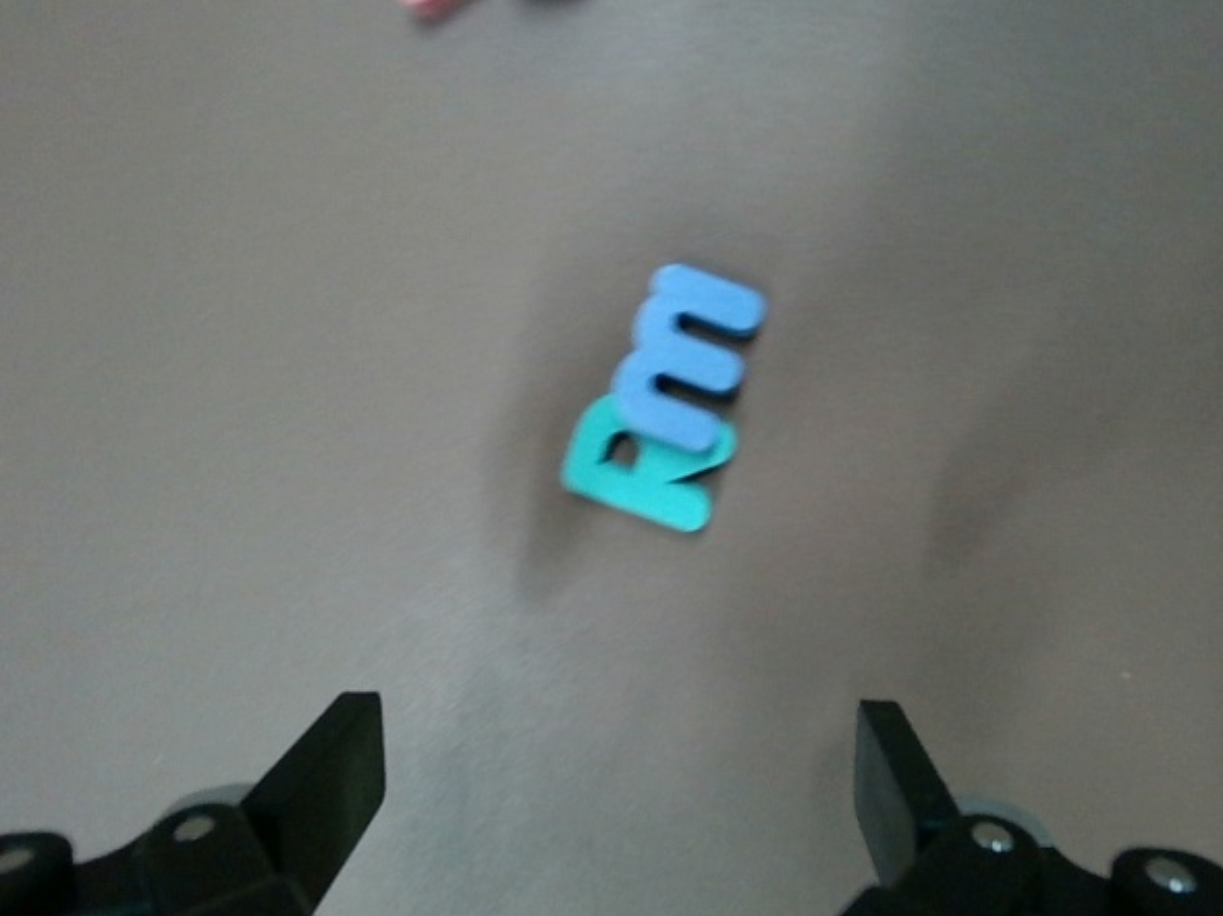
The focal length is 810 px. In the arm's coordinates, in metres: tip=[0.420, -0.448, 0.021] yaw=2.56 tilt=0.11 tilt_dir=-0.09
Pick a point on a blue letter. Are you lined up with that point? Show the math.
Blue letter: pixel (696, 356)
Going straight down, the gripper lands at: (639, 678)
Gap right in the picture ~ 0.015 m
Gap up in the picture ~ 0.077 m
Picture right, in the arm's axes = (cos(yaw), sin(yaw)) = (cos(2.56), sin(2.56)) = (-0.836, 0.549)
Picture up, in the arm's axes = (-sin(yaw), cos(yaw)) = (-0.549, -0.836)
Move = gap right * picture right + gap up * picture up = 0.015 * (-0.836, 0.549) + 0.077 * (-0.549, -0.836) = (-0.055, -0.056) m
Target = tip + move = (0.420, -0.448) + (-0.055, -0.056) = (0.365, -0.504) m
Length of the move = sqrt((-0.055)**2 + (-0.056)**2) = 0.078 m
Lined up (within 0.02 m)? 0.078 >= 0.02, so no
